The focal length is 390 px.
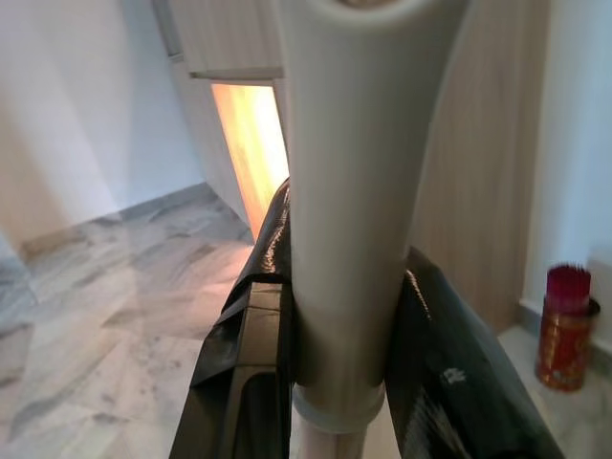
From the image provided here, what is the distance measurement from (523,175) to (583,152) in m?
0.119

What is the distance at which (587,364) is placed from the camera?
848 millimetres

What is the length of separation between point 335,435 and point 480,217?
84.2 cm

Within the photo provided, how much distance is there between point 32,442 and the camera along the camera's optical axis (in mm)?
1017

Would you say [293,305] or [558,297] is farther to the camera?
[558,297]

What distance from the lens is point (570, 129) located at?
789mm

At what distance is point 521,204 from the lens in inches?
35.23

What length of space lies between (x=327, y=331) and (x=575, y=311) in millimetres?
907

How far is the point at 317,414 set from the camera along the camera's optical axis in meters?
0.086

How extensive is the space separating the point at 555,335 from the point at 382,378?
92.1cm

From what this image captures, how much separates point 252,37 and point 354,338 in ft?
3.235

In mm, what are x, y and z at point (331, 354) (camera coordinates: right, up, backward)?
(4, -23, -72)

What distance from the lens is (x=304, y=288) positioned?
67 millimetres

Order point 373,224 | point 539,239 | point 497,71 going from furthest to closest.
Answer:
point 539,239 → point 497,71 → point 373,224

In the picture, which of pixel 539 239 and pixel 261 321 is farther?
pixel 539 239

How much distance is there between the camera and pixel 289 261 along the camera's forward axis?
2.92 inches

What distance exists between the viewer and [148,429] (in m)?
0.979

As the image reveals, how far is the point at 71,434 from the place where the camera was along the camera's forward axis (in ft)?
3.325

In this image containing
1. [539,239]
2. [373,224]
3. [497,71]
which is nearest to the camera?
[373,224]

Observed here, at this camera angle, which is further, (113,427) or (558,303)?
(113,427)

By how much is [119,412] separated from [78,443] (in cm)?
10.6

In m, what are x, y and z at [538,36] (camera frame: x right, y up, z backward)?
(0.455, 0.381, -0.773)

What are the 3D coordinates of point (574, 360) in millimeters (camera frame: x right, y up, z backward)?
(565, -285, -831)
